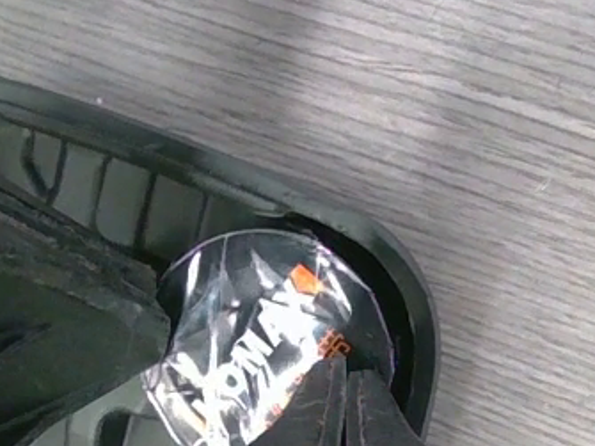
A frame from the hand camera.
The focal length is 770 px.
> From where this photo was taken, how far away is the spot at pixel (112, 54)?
19.2 cm.
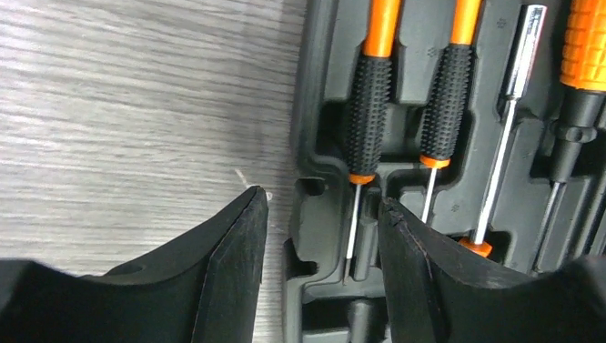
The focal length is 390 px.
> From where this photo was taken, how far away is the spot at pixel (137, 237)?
16.3 cm.
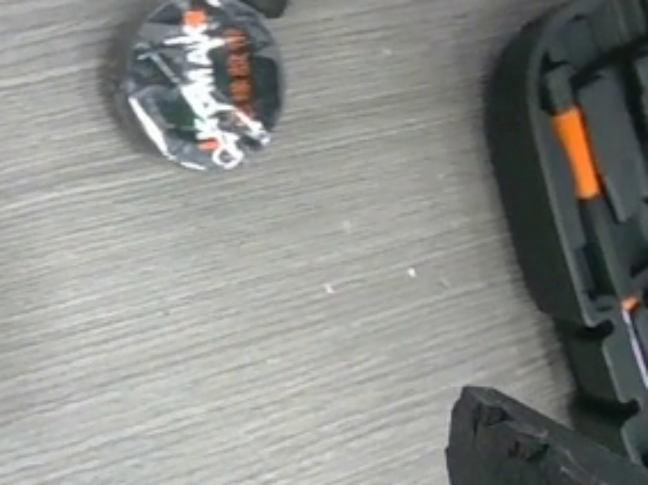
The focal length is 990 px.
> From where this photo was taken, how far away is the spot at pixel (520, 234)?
37.4 cm.
